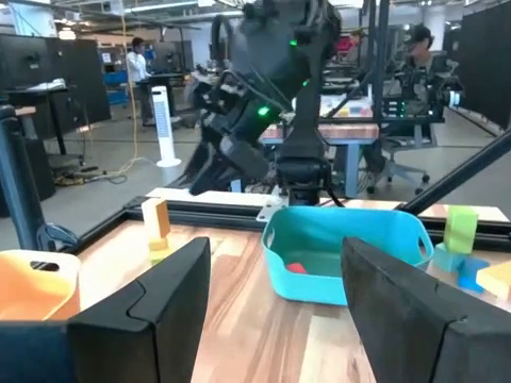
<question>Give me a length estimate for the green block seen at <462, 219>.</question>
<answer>The span of the green block seen at <462, 219> along its longest direction is 6.5 centimeters.</answer>
